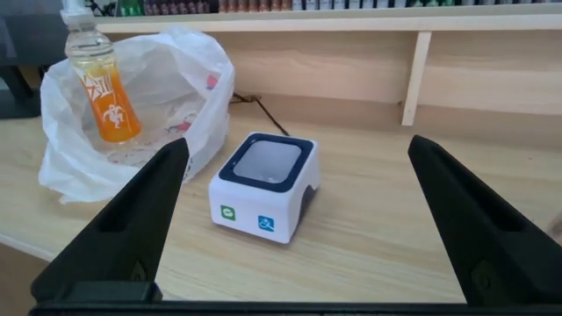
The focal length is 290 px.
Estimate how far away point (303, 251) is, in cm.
30.4
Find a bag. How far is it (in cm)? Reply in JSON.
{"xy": [174, 65], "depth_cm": 51.5}
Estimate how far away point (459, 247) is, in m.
0.088
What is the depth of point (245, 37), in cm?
63.5
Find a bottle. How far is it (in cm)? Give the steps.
Pixel: (89, 48)
Opposite edges: (79, 77), (115, 62)
Span in the image = √((115 - 79)² + (77 - 62)²) = 39 px
Actual span ≈ 5.8 cm
Distance = focal length × actual span / span in the image = 290 × 5.8 / 39 = 43.1 cm
